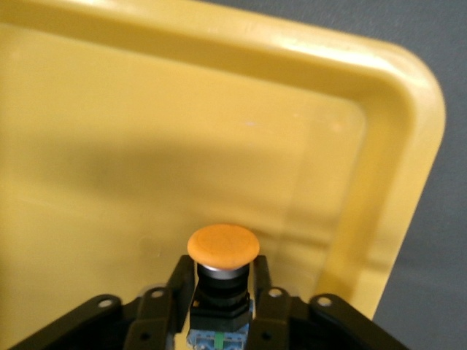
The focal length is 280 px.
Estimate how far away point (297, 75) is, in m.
0.14
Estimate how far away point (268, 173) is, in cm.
16.3
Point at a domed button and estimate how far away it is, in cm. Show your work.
Position in the image: (223, 254)
Opposite edges: (187, 247), (259, 247)
Size in the image = 259 - 187 = 72 px
True size ≈ 3.8 cm
Depth = focal length · true size / size in the image = 280 · 3.8 / 72 = 14.8 cm
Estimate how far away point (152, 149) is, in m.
0.17
